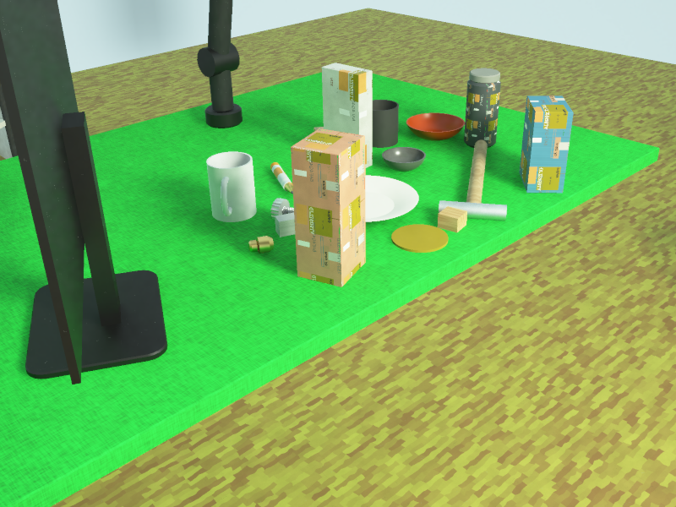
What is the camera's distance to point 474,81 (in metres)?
1.493

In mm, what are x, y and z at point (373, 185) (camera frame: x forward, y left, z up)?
(1376, -64, 122)

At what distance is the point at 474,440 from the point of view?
6.979ft

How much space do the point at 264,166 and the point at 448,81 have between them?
3907 millimetres

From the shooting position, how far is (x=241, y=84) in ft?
17.055

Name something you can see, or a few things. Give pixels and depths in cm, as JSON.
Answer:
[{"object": "bowl", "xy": [403, 158], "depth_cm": 149.1}, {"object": "jar", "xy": [482, 106], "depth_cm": 150.5}]

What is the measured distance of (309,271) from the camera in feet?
3.621

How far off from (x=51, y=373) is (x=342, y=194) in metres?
0.428

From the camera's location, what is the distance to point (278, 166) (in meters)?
1.446

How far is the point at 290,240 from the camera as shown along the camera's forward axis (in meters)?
1.219

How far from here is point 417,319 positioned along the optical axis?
8.722ft

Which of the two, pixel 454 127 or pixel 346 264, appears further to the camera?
pixel 454 127

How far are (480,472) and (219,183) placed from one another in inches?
46.52

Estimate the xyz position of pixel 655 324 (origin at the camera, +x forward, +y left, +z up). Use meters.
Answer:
(2.602, -1.077, -0.242)

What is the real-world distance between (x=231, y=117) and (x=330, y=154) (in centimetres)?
74.0

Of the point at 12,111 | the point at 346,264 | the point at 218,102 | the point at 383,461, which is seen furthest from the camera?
the point at 383,461

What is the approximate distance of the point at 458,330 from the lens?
8.514ft
